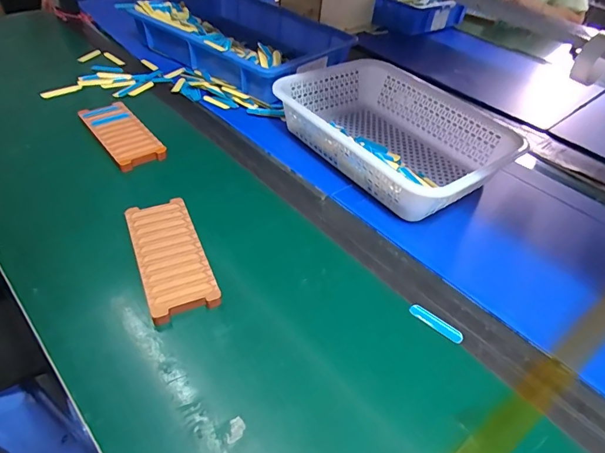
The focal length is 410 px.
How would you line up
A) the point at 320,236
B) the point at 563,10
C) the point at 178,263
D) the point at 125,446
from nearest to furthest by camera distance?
the point at 125,446 → the point at 178,263 → the point at 320,236 → the point at 563,10

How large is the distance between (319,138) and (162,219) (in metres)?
0.277

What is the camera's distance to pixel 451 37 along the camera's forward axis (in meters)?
1.284

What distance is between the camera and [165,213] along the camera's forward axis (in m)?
0.529

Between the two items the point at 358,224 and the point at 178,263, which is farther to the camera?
the point at 358,224

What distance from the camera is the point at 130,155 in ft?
2.014

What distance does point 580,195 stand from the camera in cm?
66.5

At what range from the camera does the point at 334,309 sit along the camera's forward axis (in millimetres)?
465

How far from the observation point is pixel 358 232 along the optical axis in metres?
0.558

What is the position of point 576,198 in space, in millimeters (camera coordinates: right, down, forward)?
(440, -46, 660)

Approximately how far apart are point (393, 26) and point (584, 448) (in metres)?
1.094

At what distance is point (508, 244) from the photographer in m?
0.584

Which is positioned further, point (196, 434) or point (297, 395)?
point (297, 395)

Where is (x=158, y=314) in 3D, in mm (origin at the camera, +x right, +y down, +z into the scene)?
(-149, 92, 426)

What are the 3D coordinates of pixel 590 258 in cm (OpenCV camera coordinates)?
(39.4, 4.4, 56.4)

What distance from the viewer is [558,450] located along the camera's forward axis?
0.376 meters

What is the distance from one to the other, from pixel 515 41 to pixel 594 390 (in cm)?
144.8

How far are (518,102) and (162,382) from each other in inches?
68.89

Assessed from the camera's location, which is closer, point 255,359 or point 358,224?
point 255,359

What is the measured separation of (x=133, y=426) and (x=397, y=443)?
0.238m

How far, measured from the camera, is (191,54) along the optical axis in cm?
83.6

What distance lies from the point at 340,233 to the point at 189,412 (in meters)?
0.283

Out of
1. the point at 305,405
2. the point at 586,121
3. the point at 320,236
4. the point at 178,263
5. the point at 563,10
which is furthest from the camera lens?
the point at 563,10
